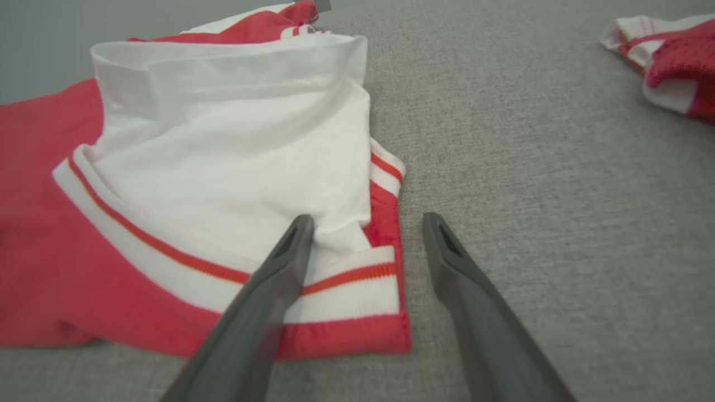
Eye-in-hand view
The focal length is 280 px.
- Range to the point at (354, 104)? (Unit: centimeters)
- 13.1 centimeters, roughly.
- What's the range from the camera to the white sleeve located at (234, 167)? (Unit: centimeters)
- The camera is 12.2 centimeters from the white sleeve located at (234, 167).
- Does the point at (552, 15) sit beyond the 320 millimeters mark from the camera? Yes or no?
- no
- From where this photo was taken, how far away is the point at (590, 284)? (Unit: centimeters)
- Its depth is about 7.9 centimeters.
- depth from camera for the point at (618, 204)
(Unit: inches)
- 3.5 inches from the camera.
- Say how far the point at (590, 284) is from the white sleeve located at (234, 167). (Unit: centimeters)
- About 13.6 centimeters, straight-line.
